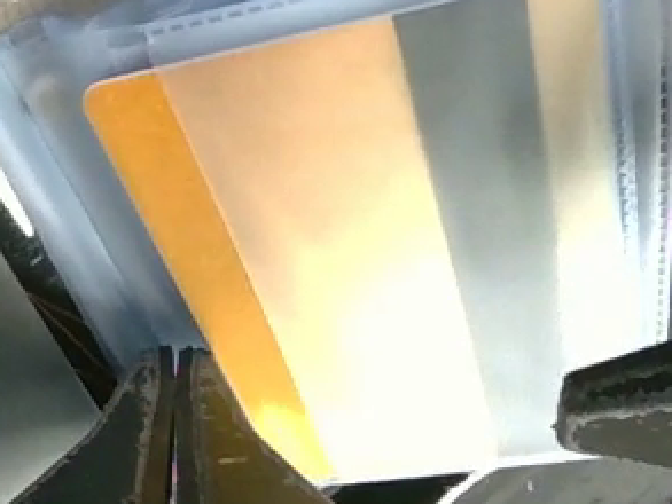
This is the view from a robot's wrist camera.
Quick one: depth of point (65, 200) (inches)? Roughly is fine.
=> 5 inches.
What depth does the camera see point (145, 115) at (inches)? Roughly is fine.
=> 4 inches.
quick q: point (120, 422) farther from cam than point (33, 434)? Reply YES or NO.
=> NO.
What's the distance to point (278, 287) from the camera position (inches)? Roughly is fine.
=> 5 inches.
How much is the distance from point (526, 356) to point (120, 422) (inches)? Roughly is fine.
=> 2 inches.
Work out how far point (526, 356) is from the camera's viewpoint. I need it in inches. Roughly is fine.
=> 5 inches.
